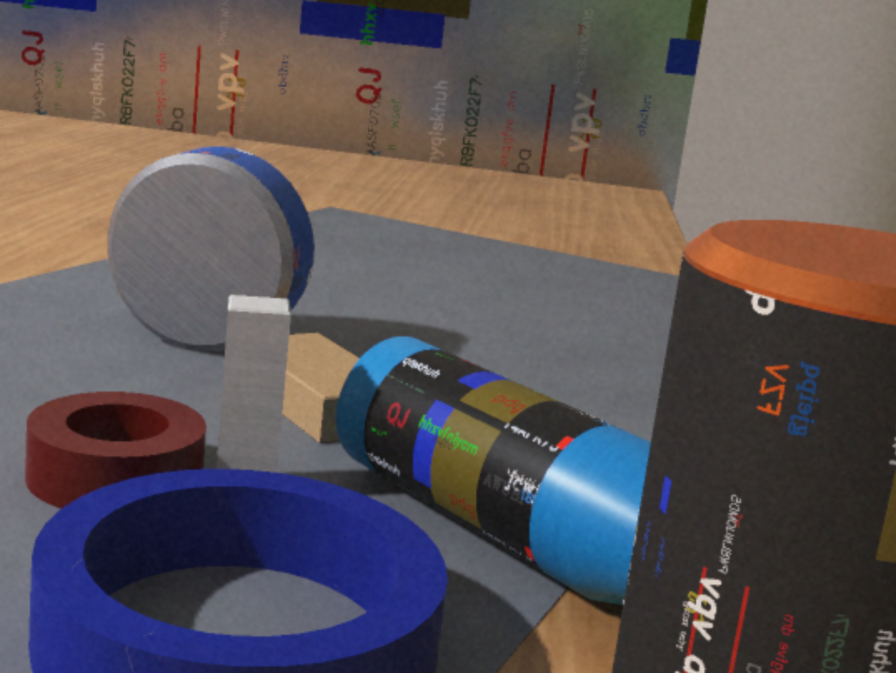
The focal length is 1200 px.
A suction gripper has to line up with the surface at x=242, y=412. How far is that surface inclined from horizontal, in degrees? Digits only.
90
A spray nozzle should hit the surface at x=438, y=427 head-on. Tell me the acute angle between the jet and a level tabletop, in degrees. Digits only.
28
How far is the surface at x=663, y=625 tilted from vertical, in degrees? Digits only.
0
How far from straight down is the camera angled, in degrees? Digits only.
74
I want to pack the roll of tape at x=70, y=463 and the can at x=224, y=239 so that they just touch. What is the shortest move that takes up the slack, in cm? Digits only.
10
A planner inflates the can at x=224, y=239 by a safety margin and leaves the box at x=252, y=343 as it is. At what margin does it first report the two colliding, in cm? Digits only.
11
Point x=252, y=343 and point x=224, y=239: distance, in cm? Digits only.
14
